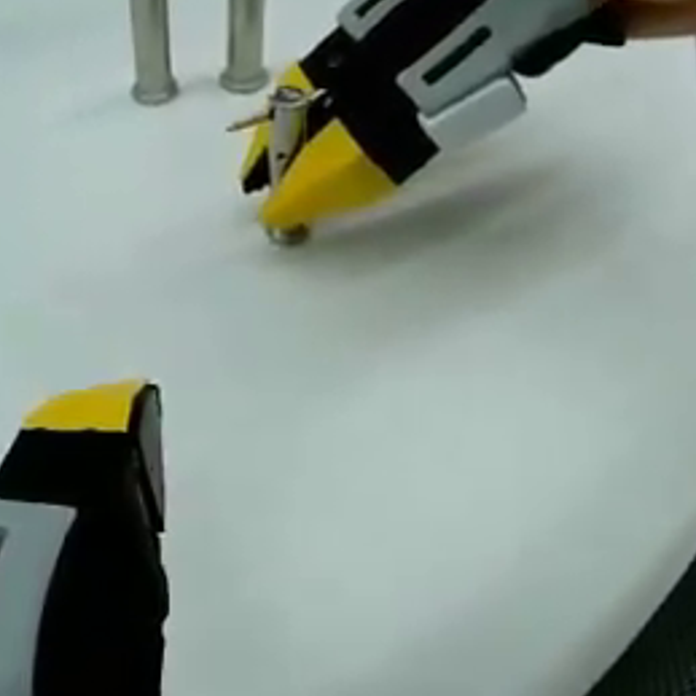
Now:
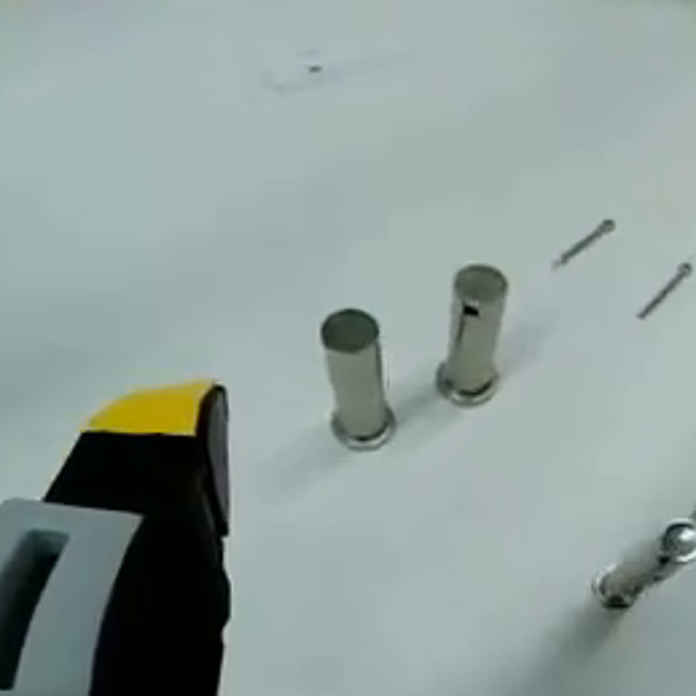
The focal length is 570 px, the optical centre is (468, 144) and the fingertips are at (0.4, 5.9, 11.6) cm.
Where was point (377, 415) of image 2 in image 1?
[164, 73]
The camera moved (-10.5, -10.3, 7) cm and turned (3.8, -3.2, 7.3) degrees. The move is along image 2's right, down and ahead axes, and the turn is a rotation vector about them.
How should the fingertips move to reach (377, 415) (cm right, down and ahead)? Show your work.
In image 1: (164, 73)
Lens distortion: too large to triangulate
Depth by eye ≈ 19.6 cm
Right of the camera ≈ -3.4 cm
Down from the camera ≈ 10.2 cm
Offset = (right, down, depth) − fingertips = (-3.4, 10.2, 19.6) − (0.4, 5.9, 11.6) = (-3.8, 4.3, 8.0) cm
Between the fingers? no
